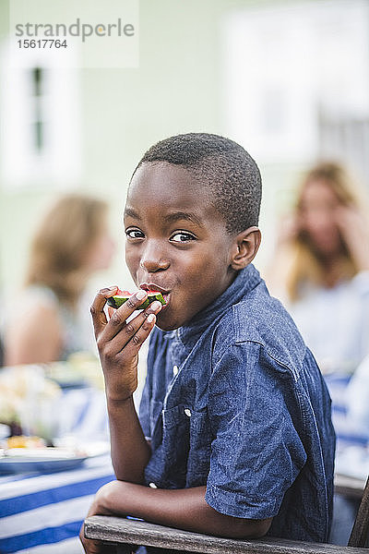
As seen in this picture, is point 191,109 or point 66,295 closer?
point 66,295

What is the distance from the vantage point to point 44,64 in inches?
337

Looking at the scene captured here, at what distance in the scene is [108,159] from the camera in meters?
8.77

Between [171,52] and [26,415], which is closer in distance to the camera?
[26,415]

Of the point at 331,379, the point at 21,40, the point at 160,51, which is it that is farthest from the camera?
the point at 160,51

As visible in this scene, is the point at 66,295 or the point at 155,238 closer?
the point at 155,238

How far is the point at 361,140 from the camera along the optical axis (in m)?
7.87

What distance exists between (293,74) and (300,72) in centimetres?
7

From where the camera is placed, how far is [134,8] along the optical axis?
2021 millimetres

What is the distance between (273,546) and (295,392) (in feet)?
0.99

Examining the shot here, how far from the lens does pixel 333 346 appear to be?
4.22 meters

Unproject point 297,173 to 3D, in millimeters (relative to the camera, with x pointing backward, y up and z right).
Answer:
(-7910, 1083, 1180)

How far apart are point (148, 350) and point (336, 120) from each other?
21.1 feet

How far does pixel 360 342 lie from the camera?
13.7ft

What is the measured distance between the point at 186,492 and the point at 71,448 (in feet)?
2.47

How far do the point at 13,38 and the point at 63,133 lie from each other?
7.10m

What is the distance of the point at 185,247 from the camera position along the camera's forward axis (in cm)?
151

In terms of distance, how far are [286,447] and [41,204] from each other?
8.06m

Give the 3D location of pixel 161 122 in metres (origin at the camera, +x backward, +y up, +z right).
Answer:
(-8.59, 1.75, -0.26)

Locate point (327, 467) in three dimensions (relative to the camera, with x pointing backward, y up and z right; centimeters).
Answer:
(-173, -44, 33)

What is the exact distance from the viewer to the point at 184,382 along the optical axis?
1.61 meters

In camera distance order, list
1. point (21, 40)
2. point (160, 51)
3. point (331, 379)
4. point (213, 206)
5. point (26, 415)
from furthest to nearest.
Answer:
1. point (160, 51)
2. point (331, 379)
3. point (26, 415)
4. point (21, 40)
5. point (213, 206)

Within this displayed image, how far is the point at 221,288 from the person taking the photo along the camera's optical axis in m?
1.62
